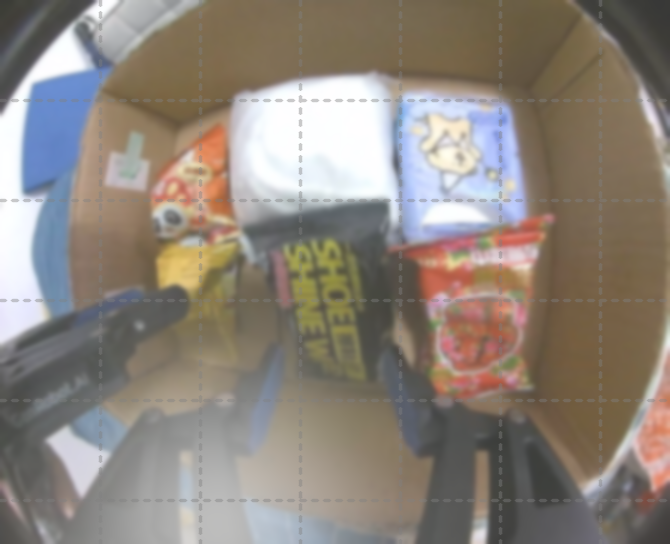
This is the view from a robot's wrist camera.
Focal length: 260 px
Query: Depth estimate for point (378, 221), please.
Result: Somewhere near 124 mm.
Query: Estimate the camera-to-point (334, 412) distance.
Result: 153 mm from the camera.
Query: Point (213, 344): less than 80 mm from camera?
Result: nope
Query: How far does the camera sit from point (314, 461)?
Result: Looks like 108 mm.
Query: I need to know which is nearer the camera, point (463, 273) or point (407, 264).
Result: Point (463, 273), I think.
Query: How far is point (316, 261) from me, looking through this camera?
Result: 134 mm or so.
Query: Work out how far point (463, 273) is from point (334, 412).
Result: 115 mm
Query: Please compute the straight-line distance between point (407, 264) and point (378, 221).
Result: Estimated: 45 mm.
